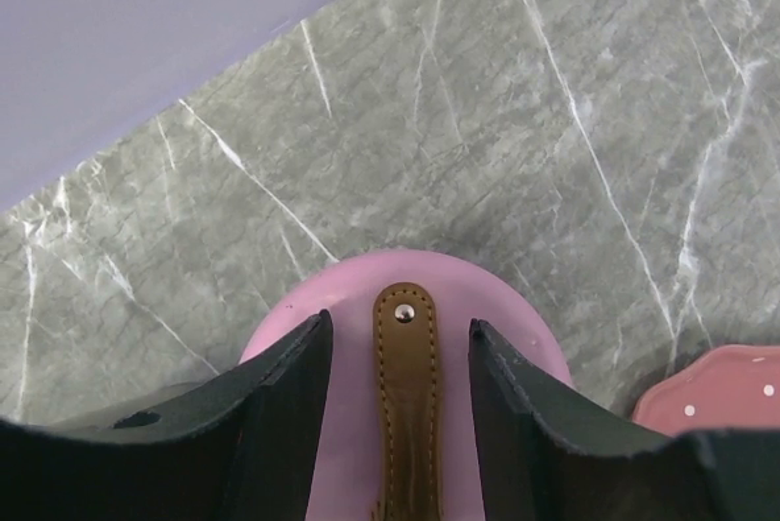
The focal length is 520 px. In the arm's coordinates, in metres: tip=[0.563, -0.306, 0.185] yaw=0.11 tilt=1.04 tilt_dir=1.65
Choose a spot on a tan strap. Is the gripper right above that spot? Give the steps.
Tan strap: pixel (409, 511)
Where the gripper would land: (399, 328)
Gap right in the image ≈ 0.004 m
Gap up in the image ≈ -0.050 m
Image right, in the arm's axes = (cos(yaw), sin(yaw)) = (cos(0.11), sin(0.11)) = (0.994, 0.110)
Image up, in the arm's axes = (-sin(yaw), cos(yaw)) = (-0.110, 0.994)
Move = gap right · image right + gap up · image up = 0.004 · (0.994, 0.110) + (-0.050) · (-0.110, 0.994) = (0.009, -0.049) m
Target = tip + move = (0.563, -0.306) + (0.009, -0.049) = (0.572, -0.355) m
Distance to move = √(0.009² + (-0.049)²) = 0.050 m
Lined up (within 0.02 m)? 0.050 ≥ 0.02, so no
